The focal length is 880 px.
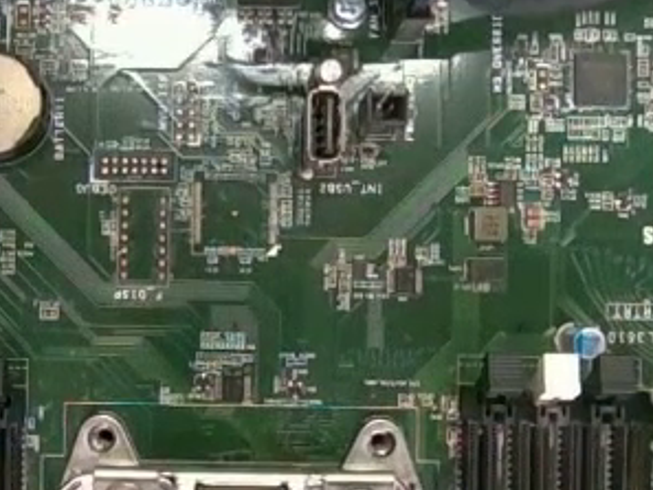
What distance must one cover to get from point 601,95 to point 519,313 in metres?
0.047

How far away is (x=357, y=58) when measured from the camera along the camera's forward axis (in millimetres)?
183

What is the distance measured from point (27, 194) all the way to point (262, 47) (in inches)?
2.22

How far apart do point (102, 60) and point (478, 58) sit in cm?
7.6

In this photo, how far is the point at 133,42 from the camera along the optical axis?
0.178m

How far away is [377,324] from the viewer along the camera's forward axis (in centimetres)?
17.9

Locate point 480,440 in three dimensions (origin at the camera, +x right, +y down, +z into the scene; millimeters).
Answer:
(30, 39, 177)

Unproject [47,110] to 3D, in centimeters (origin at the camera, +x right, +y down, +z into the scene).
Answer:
(-5.6, -2.7, 17.1)

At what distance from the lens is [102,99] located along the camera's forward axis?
0.176 m

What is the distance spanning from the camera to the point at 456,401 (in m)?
0.179

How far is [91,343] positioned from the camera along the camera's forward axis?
170 mm

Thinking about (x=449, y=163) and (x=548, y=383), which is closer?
(x=548, y=383)

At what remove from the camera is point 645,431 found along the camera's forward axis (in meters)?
0.174

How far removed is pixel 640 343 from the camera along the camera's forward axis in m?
0.185

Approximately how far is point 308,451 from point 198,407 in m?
0.024

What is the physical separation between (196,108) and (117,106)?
0.016 meters

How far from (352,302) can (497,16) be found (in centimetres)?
6.6

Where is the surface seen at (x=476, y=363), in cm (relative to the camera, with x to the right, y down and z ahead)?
(3.0, 2.4, 18.0)

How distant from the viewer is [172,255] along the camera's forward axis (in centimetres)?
17.4
